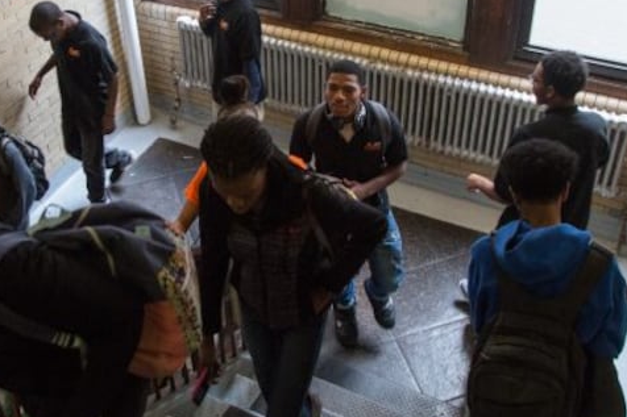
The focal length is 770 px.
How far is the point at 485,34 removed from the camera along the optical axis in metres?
5.32

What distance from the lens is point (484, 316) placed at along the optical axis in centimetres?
256

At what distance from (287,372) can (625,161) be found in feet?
10.9

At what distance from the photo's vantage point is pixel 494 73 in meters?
5.41

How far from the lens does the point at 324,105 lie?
3.69 m

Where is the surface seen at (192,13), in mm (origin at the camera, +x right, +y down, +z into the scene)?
(-992, -1603, 6336)

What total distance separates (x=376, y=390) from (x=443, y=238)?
154 cm

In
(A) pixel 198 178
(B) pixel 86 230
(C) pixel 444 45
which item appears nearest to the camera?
(B) pixel 86 230

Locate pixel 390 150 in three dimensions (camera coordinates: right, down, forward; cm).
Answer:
(37, -28, 371)

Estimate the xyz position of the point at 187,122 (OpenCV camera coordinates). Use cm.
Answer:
(-113, -77, 693)

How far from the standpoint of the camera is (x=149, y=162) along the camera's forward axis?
21.2ft

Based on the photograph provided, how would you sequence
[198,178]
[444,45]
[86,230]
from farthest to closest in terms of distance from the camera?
[444,45], [198,178], [86,230]

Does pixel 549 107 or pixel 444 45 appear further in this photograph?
pixel 444 45

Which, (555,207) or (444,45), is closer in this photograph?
(555,207)

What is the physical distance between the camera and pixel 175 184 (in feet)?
20.3

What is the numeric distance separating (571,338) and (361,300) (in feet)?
8.94

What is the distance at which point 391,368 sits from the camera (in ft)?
14.9

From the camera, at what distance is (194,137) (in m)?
6.76

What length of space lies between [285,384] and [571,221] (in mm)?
1784

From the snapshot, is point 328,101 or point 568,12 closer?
point 328,101

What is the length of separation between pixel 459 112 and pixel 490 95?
0.28m

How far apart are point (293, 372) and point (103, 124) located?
3.14m

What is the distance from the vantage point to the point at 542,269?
7.44 feet
